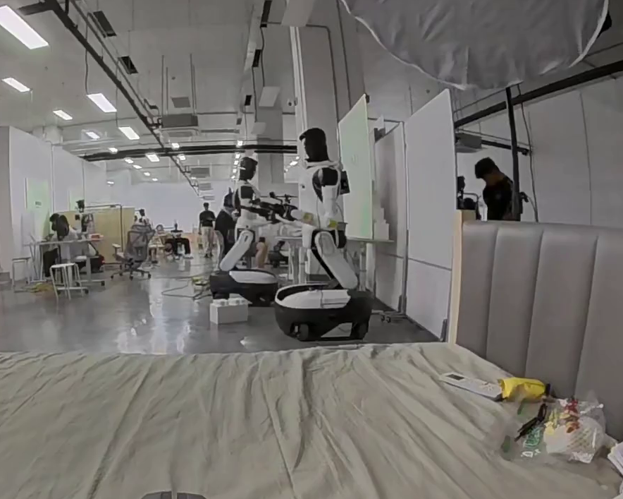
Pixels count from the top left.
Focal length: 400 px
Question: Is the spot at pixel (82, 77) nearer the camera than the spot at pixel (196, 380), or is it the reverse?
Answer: The spot at pixel (196, 380)

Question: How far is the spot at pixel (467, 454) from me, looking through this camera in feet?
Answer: 1.8 feet

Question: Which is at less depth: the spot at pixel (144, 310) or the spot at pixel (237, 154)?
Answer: The spot at pixel (144, 310)

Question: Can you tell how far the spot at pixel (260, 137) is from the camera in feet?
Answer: 24.5 feet

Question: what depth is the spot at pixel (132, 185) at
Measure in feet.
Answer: 22.2 feet

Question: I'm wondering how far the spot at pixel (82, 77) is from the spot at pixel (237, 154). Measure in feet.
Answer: 10.9 feet

